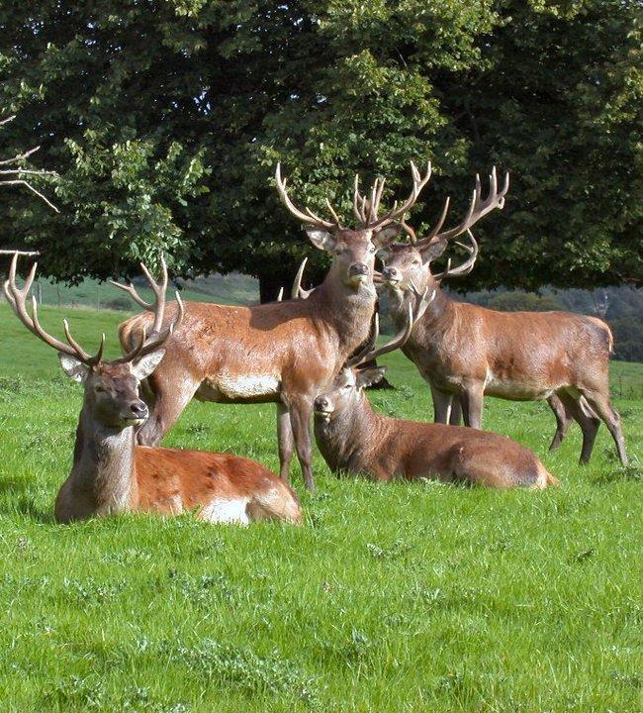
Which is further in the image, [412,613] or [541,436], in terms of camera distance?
[541,436]

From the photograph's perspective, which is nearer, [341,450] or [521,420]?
[341,450]

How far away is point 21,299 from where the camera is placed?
52.2 feet

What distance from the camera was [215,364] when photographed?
1934 cm

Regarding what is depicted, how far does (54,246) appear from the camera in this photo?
40312 mm

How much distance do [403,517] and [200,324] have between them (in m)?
3.86

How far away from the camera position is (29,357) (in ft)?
199

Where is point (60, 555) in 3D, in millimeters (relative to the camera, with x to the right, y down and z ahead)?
(-1372, 1044, 13109)

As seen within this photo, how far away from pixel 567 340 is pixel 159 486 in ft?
34.7

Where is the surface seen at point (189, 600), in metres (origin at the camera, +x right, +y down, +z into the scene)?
(-0.61, 1.13, 11.55)

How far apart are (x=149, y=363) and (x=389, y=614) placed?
15.4ft

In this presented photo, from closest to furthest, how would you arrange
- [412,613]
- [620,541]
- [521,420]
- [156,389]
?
[412,613]
[620,541]
[156,389]
[521,420]

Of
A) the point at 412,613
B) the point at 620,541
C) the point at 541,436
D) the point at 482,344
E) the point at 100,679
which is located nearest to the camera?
the point at 100,679

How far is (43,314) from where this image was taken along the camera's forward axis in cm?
7981

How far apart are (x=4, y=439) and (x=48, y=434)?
94cm

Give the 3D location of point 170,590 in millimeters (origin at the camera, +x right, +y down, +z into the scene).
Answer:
(-721, 1118, 11898)

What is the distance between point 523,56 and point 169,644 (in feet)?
104

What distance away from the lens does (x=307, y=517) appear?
15734 millimetres

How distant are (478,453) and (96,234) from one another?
1981 cm

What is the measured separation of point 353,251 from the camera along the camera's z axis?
69.2 ft

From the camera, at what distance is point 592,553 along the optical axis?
14062 millimetres

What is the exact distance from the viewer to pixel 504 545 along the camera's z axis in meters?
14.4

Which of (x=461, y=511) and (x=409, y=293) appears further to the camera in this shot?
(x=409, y=293)
